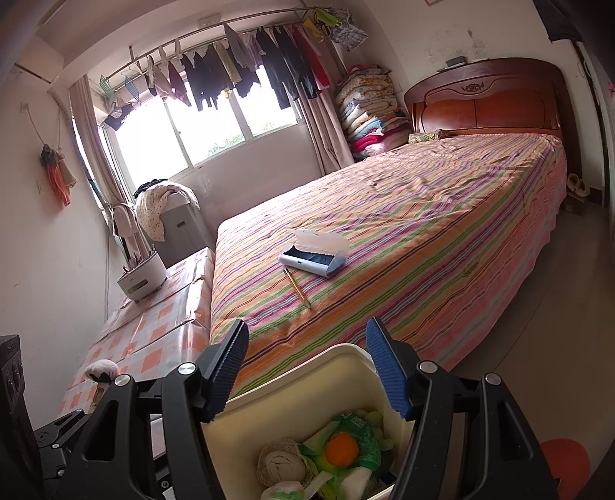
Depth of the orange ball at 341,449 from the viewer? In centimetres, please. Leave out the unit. 21.8
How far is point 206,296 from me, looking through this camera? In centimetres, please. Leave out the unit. 60.7
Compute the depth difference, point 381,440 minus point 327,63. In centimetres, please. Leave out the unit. -204.7
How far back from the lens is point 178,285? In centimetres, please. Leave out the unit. 69.7
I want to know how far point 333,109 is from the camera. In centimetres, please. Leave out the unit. 237.7
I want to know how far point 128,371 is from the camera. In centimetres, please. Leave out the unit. 35.1
